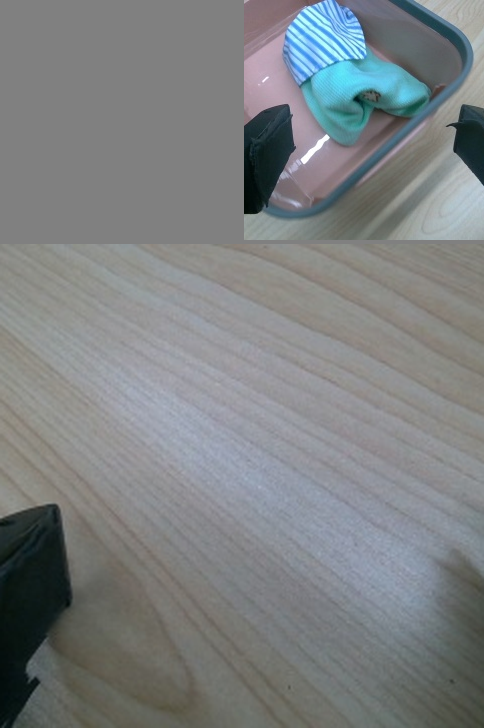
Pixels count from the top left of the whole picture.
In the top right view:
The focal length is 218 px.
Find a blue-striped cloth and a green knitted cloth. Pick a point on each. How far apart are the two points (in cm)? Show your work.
Blue-striped cloth: at (321, 37), depth ≈ 22.4 cm
Green knitted cloth: at (366, 103), depth ≈ 21.2 cm
Difference across the image ≈ 8.3 cm
Depth difference = 22.4 − 21.2 = 1.2 cm
Distance = √(difference across the image² + depth difference²) = √(8.3² + 1.2²) = 8.4 cm
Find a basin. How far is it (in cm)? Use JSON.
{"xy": [447, 41], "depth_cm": 17.9}
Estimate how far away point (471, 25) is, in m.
0.281
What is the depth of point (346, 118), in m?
0.203
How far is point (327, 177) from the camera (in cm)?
22.4
